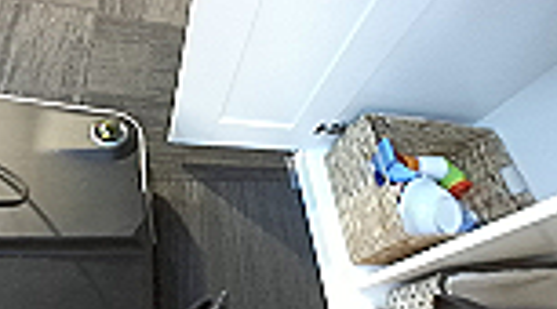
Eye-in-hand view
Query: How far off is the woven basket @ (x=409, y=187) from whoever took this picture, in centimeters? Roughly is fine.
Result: I'd say 83 cm.
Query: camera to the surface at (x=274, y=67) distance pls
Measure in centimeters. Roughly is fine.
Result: Around 65 cm.
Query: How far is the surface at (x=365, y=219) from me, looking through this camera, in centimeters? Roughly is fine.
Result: Somewhere near 72 cm.
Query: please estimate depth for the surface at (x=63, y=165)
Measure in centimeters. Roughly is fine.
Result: Looks like 49 cm.
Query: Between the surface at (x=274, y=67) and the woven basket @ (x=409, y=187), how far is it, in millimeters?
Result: The distance is about 471 mm.
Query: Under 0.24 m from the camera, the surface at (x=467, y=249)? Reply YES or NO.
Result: NO
